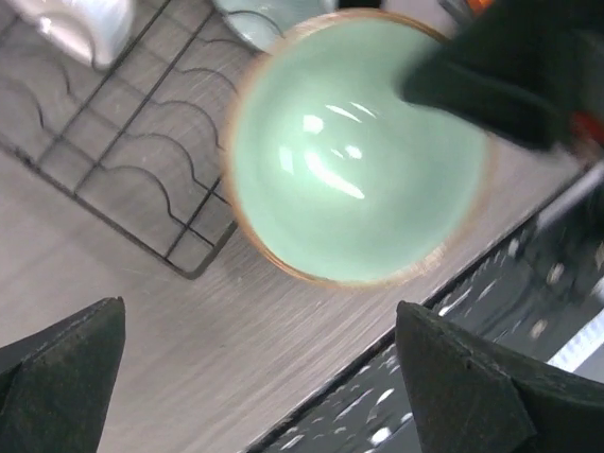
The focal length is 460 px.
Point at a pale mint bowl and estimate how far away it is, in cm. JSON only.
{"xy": [358, 169], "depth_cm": 23.3}
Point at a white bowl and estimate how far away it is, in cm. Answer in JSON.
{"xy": [86, 25], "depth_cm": 34.8}
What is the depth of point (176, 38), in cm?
41.9
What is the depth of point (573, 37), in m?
0.135
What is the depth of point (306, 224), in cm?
22.4
